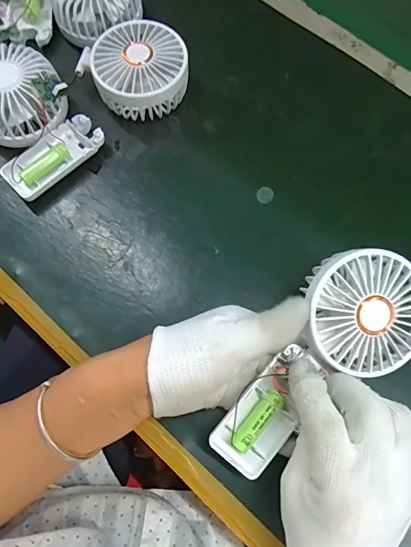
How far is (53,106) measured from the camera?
377 mm

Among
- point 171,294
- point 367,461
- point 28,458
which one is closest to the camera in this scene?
point 367,461

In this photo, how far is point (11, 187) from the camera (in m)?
0.369

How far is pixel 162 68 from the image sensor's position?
37.4 cm

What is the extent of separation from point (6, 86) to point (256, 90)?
23.5 cm

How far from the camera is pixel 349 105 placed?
15.96 inches

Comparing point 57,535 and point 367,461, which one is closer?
point 367,461

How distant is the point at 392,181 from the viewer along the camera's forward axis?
37.6cm

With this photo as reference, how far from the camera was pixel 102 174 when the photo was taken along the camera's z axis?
38.2 centimetres

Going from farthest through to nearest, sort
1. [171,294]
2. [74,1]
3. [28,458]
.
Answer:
[74,1] > [171,294] > [28,458]

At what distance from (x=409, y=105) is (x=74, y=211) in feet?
1.106

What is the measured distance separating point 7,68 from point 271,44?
26.0cm

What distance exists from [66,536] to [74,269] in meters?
0.210

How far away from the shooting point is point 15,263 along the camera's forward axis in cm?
35.4

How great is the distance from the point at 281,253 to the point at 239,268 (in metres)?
0.041

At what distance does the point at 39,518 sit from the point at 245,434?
190 mm

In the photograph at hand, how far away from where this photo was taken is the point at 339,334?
0.897 feet

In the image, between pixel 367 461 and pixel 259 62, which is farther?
pixel 259 62

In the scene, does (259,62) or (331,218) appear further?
(259,62)

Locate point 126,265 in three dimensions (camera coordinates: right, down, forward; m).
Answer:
(-0.070, -0.007, 0.354)

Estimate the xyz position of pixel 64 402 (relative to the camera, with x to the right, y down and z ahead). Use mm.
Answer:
(-95, 88, 267)

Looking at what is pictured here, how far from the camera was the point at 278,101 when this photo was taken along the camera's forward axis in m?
0.411

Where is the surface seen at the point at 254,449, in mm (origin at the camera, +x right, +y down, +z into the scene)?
(35, 127, 284)
